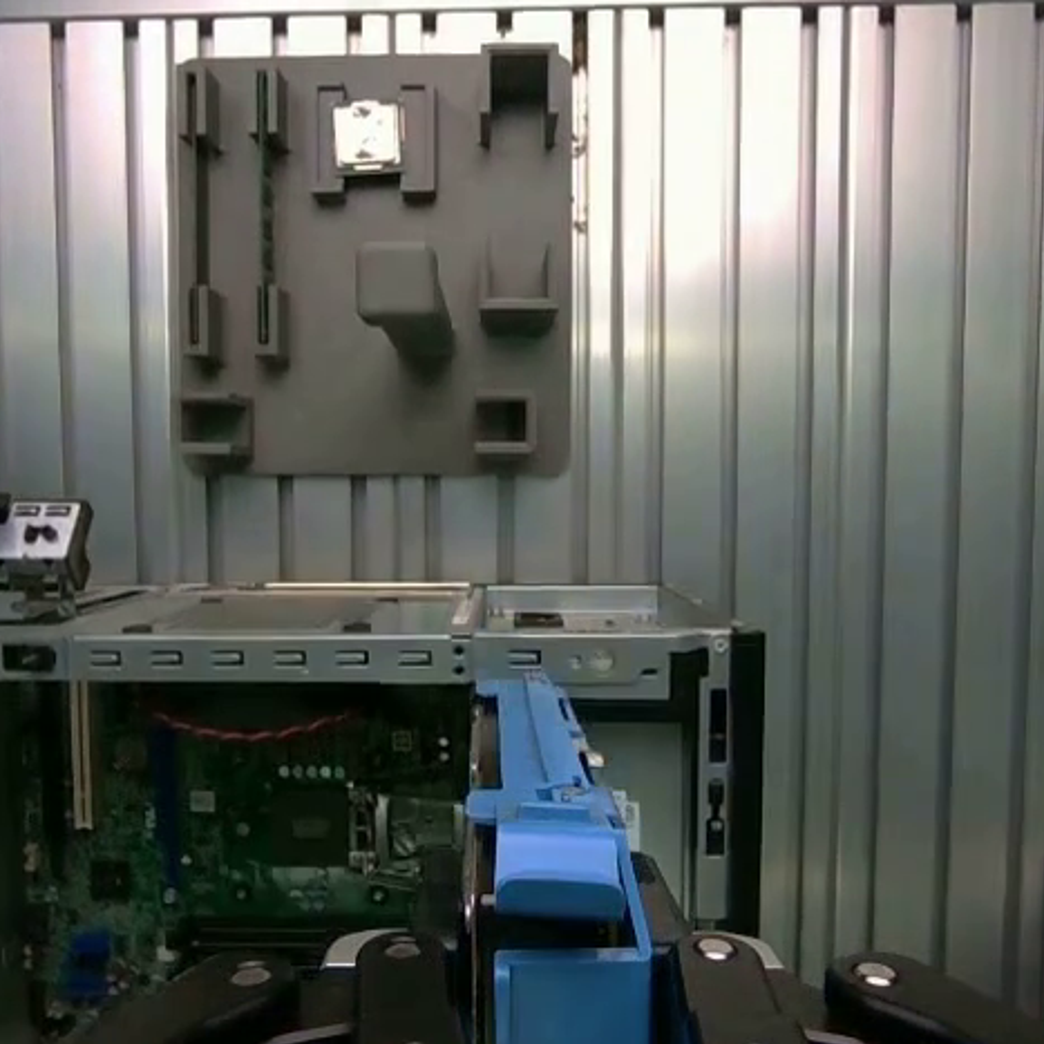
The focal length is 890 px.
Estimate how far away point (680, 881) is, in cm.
32.4
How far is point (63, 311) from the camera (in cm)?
47.8
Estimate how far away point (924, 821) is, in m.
0.481
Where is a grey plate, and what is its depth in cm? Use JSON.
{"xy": [374, 269], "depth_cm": 32.6}
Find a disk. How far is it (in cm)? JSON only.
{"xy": [542, 841], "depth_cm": 12.8}
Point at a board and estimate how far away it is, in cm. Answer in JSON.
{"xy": [264, 828], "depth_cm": 47.1}
